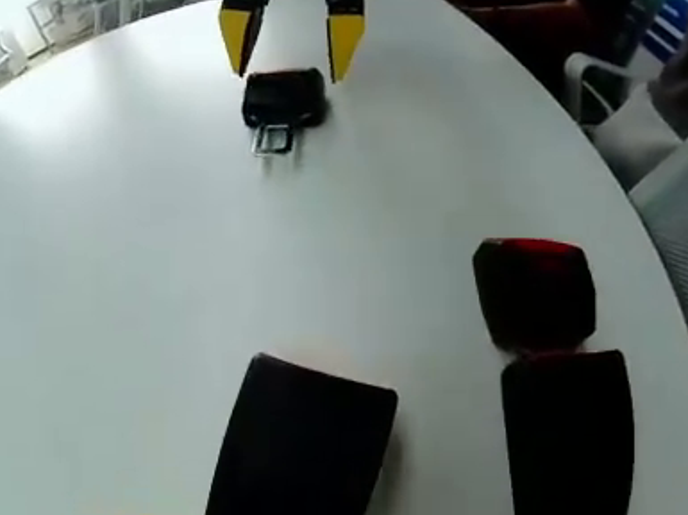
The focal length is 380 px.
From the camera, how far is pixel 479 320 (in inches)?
6.35

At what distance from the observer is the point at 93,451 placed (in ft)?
0.391

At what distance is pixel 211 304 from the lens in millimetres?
161

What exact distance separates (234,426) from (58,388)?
10.7 centimetres

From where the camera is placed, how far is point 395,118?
0.242 meters

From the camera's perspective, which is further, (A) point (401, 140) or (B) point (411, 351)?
(A) point (401, 140)

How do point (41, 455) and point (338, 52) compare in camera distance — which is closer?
point (41, 455)

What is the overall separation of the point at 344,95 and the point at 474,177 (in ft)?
0.361

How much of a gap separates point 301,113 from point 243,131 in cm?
4.1

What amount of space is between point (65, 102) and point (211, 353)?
344 mm

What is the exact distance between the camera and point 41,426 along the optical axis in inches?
4.82

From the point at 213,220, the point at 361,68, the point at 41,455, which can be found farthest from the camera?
the point at 361,68

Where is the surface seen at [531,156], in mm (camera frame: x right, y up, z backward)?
(128, 75, -232)

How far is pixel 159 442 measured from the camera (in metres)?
0.125

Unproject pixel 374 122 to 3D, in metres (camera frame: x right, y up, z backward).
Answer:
(0.022, 0.089, -0.238)

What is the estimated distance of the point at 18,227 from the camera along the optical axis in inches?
7.65

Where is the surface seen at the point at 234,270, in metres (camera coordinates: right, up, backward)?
(-0.050, -0.005, -0.171)

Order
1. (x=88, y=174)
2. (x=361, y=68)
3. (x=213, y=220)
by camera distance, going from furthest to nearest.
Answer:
1. (x=361, y=68)
2. (x=88, y=174)
3. (x=213, y=220)

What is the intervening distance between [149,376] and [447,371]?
128 millimetres

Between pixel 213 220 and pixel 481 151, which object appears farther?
pixel 481 151

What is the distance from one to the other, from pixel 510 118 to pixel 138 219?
0.262 meters

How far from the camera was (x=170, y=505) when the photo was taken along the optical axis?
0.363ft

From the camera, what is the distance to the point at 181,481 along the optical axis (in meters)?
0.117
